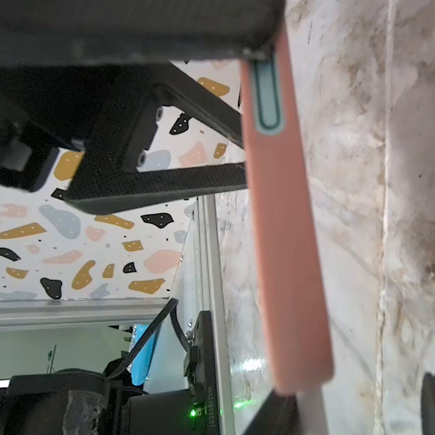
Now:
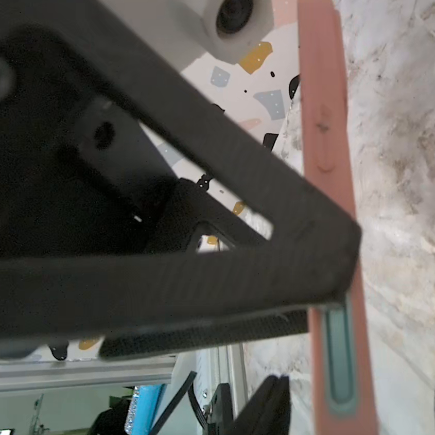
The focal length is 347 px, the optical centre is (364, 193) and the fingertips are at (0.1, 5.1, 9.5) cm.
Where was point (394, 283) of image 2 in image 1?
[344, 184]
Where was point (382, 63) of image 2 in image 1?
out of view
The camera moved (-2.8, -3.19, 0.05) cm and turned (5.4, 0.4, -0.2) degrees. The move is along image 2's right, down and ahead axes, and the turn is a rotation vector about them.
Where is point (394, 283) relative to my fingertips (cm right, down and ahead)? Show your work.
In image 1: (344, 184)
Lens distortion: small, but non-square pixels can throw off triangulation
Estimated depth ≈ 18.4 cm
Right of the camera ≈ 1.6 cm
Down from the camera ≈ 4.4 cm
Offset = (right, down, depth) - fingertips = (1.6, 4.4, 18.4) - (0.1, 5.1, 9.5) = (1.5, -0.7, 8.9) cm
Is that point where the fingertips would close? no
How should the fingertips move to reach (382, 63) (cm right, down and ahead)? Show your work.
In image 1: out of view, so can't triangulate
Estimated depth ≈ 24.0 cm
Right of the camera ≈ 1.3 cm
Down from the camera ≈ -8.4 cm
Offset = (right, down, depth) - fingertips = (1.3, -8.4, 24.0) - (0.1, 5.1, 9.5) = (1.2, -13.5, 14.5) cm
Is that point where the fingertips would close? no
